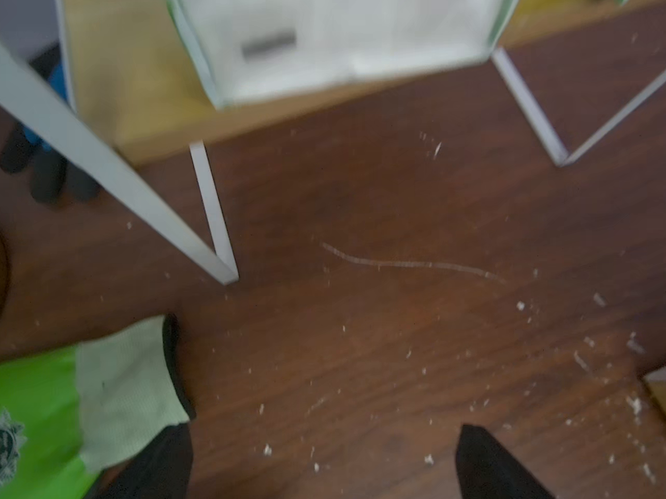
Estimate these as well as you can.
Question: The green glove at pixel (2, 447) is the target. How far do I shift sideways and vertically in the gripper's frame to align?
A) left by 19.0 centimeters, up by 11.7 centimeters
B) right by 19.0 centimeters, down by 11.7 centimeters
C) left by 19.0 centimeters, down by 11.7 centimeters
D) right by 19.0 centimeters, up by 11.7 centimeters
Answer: C

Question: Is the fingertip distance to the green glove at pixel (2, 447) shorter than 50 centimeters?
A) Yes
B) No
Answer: A

